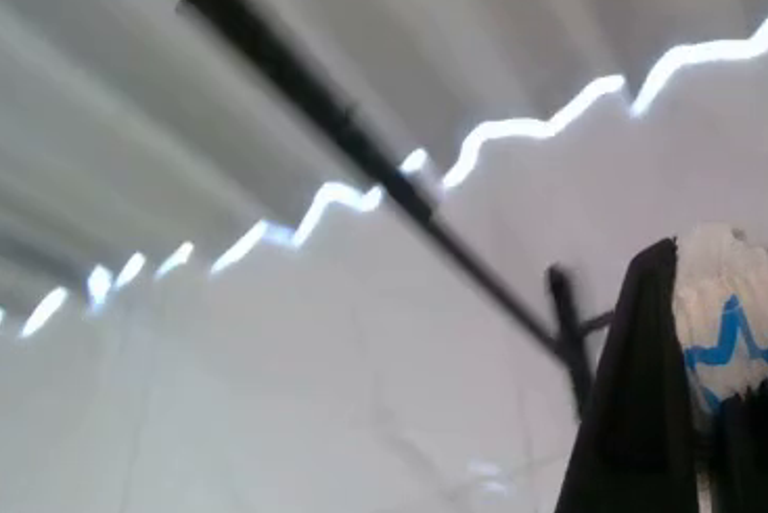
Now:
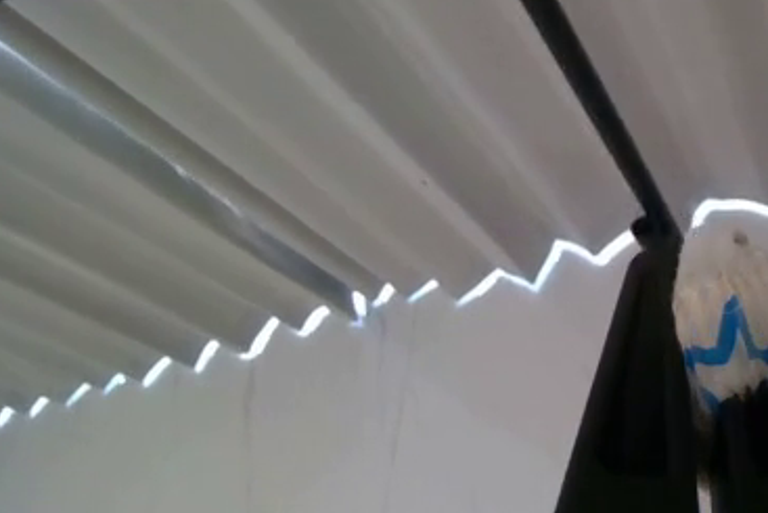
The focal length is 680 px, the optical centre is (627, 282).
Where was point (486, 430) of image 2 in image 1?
[245, 398]
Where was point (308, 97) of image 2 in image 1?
out of view
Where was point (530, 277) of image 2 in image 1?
[292, 232]
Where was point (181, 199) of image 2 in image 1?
out of view
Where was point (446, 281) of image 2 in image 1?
[200, 245]
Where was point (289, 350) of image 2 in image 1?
[17, 346]
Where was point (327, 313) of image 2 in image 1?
[64, 295]
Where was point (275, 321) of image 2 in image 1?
out of view
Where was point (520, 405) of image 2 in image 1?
[282, 365]
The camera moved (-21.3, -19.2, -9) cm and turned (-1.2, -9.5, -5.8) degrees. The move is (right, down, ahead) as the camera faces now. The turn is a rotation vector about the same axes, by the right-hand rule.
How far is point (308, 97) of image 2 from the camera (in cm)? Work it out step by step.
Match in image 1: out of view, so can't triangulate
Estimated depth ~ 119.9 cm
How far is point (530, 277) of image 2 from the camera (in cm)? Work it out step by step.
Match in image 1: (292, 232)
Lens distortion: small
With the camera's turn undone = (292, 232) rotated by (1.2, 9.5, 5.8) degrees = (429, 195)
Shift in x = 429 - 530 = -101 px
Pixels from centre = 429 - 627 = -198 px
Depth = (focal length * move right - pixels from centre * move ahead) / shift = (680 * (-21.3) - (-198) * (-9)) / (-101) = (-14484 - 1782) / (-101) = -16266 / (-101) = 161.0 cm
